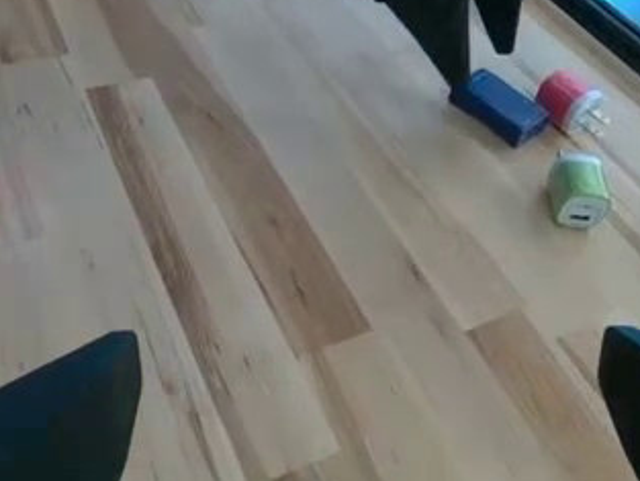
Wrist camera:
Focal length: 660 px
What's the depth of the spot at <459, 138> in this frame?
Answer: 444 mm.
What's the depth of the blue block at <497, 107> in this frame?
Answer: 444 mm.
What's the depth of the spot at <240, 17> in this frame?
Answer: 503 mm.
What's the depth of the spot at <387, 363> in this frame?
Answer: 325 mm.
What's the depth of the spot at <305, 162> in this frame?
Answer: 410 mm.
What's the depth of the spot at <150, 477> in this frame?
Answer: 276 mm.
